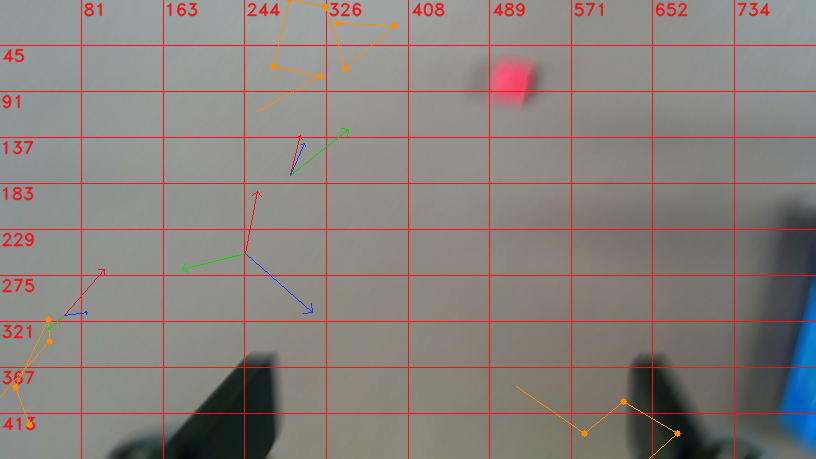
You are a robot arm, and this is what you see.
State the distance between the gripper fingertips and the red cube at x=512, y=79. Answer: 43.9 centimetres.
